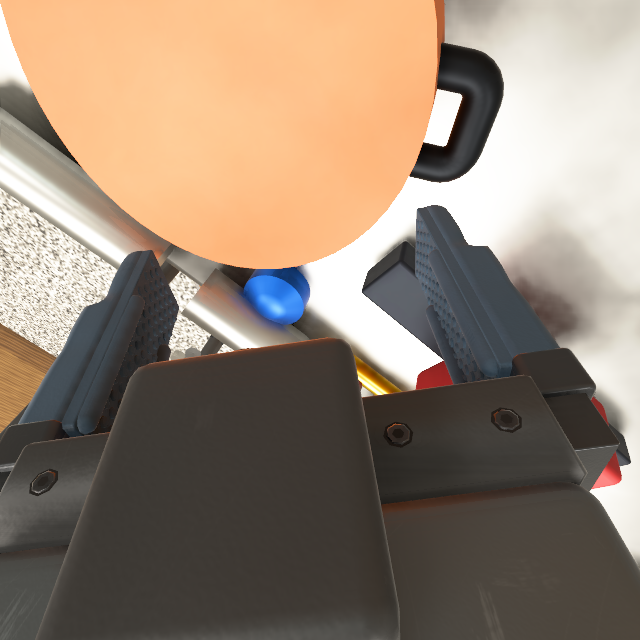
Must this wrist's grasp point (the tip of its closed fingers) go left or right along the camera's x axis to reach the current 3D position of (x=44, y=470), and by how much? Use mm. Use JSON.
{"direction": "left", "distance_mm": 37}

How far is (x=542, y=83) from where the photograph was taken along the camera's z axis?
0.282 m

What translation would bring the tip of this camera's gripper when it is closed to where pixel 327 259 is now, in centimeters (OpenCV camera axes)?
(1.9, -4.0, 27.4)

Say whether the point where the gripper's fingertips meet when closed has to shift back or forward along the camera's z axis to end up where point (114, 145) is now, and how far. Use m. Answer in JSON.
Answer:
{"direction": "forward", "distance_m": 0.103}

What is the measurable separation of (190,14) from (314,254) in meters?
0.141

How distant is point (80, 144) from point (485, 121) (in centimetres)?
24.5

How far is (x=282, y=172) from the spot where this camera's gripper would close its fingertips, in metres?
0.106

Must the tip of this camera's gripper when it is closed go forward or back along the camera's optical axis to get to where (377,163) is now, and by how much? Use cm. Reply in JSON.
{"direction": "forward", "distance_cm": 6.6}

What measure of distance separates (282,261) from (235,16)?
138 mm

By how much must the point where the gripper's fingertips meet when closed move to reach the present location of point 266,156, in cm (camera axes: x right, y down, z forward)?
(-1.9, -7.1, 8.1)

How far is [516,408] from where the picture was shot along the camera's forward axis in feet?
0.227

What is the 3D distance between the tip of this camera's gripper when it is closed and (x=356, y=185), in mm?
100

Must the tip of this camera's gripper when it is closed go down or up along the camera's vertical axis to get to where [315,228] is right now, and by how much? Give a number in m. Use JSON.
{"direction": "up", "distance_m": 0.035}

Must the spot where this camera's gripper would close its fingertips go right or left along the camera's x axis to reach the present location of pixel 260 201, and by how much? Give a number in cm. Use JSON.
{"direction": "left", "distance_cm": 2.6}

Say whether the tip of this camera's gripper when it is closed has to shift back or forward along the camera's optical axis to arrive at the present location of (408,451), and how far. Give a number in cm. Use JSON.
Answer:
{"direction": "back", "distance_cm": 9.0}

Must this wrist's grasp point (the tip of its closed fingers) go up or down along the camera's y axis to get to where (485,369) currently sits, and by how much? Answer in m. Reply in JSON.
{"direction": "down", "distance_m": 0.033}

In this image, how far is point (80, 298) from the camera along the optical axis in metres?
2.063

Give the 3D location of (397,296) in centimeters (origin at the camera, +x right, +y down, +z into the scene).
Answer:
(7.3, -2.2, 38.9)

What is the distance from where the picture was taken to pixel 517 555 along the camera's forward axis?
5.3cm

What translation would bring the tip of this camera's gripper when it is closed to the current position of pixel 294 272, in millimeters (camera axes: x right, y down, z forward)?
(-16, -29, 289)
